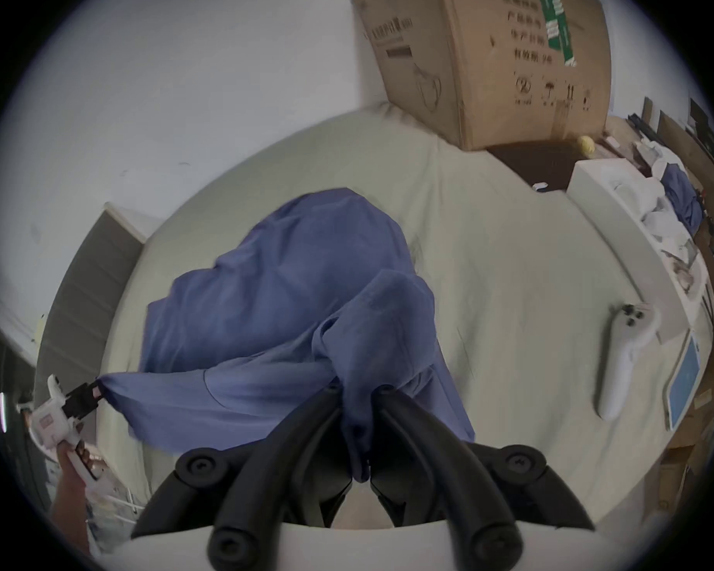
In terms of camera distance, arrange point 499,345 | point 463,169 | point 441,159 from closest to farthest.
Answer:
point 499,345 < point 463,169 < point 441,159

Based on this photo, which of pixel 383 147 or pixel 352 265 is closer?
pixel 352 265

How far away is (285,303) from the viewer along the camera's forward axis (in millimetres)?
251

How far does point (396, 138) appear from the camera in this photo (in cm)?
43.4

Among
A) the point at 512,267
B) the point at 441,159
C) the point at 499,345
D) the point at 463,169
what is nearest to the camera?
the point at 499,345

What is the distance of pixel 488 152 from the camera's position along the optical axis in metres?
0.326

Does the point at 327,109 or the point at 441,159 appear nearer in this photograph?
the point at 441,159

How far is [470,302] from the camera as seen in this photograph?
20.1 cm

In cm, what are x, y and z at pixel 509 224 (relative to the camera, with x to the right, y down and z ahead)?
(19.5, -7.7, 23.1)

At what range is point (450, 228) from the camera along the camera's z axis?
10.03 inches

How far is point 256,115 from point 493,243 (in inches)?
36.77

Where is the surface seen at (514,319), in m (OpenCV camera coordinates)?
(0.152, 0.034, 0.177)

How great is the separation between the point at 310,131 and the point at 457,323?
2.631 ft

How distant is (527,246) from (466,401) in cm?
19.0

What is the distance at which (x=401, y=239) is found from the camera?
0.262 metres

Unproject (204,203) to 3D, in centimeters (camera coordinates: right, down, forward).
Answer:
(-54.6, -29.2, 63.3)

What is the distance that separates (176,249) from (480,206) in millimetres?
770

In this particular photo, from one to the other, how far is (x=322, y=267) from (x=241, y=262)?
0.143 meters

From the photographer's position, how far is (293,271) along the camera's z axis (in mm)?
271

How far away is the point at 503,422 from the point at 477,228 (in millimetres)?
217

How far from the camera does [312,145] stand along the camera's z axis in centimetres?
55.6

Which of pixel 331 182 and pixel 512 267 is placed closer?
pixel 512 267

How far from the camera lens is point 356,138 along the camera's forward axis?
0.494 metres
